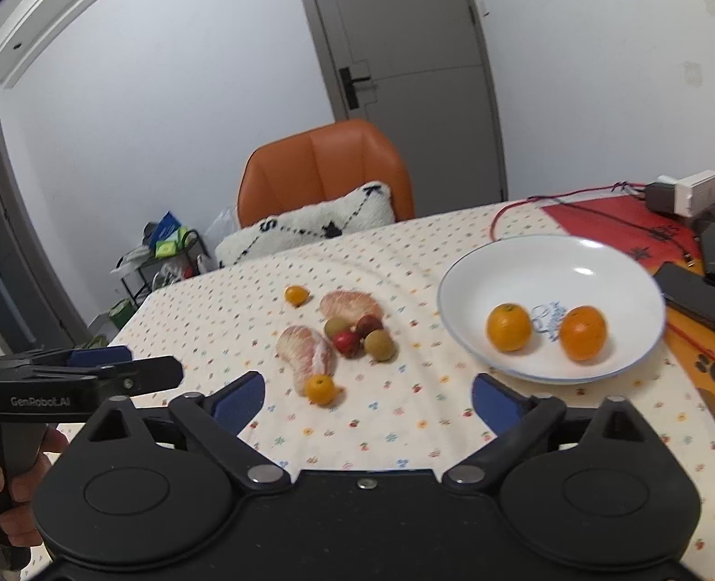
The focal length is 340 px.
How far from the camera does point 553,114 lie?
1.051 m

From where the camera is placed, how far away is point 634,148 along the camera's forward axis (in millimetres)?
658

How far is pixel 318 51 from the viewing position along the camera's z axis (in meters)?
1.456

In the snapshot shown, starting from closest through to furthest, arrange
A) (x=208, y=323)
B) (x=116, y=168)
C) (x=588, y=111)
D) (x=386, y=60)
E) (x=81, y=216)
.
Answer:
(x=208, y=323) < (x=588, y=111) < (x=386, y=60) < (x=116, y=168) < (x=81, y=216)

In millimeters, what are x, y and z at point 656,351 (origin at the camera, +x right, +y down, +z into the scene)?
(251, 51, 203)

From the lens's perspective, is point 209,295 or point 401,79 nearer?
point 209,295

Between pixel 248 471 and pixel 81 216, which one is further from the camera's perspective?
pixel 81 216

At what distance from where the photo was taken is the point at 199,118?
1.636m

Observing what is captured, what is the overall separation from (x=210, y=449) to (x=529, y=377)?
0.642 ft

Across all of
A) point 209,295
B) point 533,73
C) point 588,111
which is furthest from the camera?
point 533,73

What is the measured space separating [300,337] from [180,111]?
6.366 feet

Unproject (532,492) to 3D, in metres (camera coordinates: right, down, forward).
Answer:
(0.030, 0.035, 0.046)

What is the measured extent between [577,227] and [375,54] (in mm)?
1570

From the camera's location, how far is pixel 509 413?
0.322 ft

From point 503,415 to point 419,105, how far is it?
72.78 inches

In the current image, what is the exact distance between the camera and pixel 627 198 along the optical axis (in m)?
0.442

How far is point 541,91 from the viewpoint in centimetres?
107.4

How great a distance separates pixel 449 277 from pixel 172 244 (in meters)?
1.934

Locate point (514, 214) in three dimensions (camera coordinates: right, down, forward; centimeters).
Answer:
(24.1, -11.7, 47.9)

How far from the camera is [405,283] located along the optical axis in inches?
15.46

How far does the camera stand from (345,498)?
0.168ft

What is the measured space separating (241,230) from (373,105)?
1.175 m

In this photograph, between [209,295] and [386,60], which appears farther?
[386,60]
